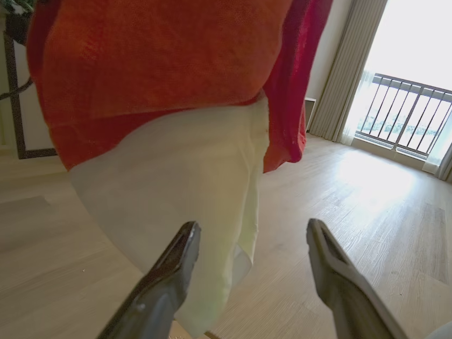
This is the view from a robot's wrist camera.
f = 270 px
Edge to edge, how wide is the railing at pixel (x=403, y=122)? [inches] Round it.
Maybe 35 in.
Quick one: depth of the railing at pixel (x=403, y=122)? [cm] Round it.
Estimated at 339 cm.
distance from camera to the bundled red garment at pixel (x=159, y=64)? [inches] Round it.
Roughly 5 in from the viewpoint.
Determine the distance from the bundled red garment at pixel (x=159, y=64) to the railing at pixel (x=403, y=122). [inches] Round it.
Just about 154 in.
